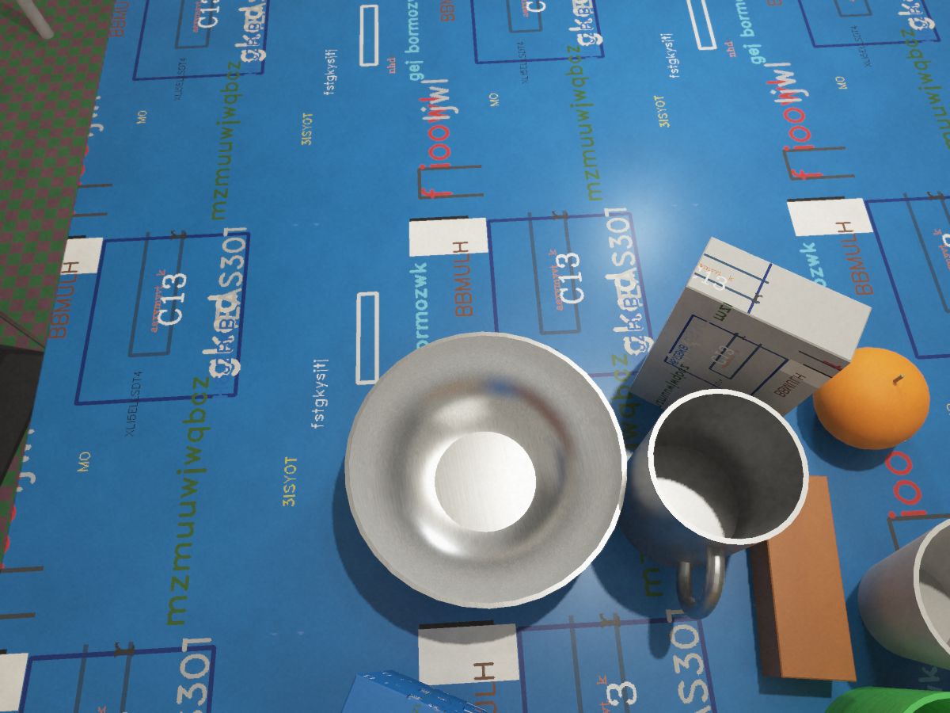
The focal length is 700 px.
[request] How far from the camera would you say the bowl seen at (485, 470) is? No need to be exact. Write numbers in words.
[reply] twenty inches
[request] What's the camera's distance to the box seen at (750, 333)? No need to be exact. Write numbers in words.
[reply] sixteen inches
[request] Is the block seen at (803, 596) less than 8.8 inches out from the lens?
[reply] nope
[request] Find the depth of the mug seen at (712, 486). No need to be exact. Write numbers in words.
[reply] twenty inches
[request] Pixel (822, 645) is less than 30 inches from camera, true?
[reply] yep
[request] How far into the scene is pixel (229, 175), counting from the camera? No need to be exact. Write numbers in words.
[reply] twenty-five inches
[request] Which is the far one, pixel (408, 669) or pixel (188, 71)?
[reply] pixel (188, 71)
